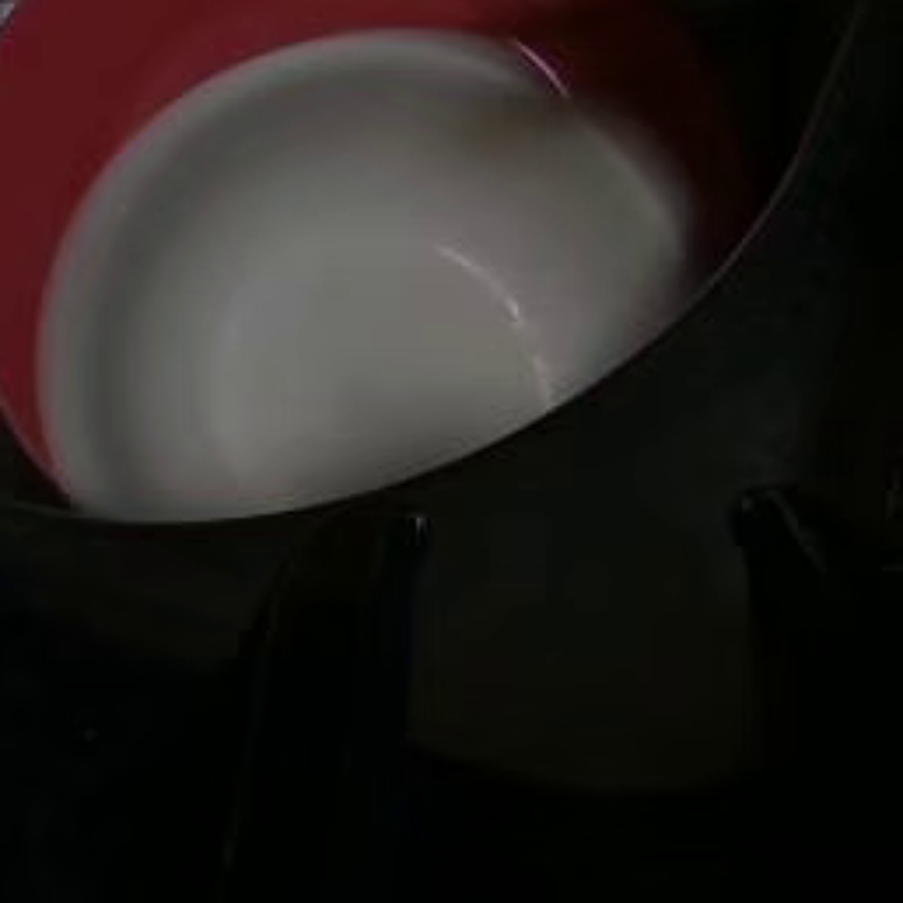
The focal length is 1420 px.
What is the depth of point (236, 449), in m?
0.308
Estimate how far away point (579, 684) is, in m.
0.118
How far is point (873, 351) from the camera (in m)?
0.139
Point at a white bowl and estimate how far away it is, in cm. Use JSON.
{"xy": [278, 246], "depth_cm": 32.5}
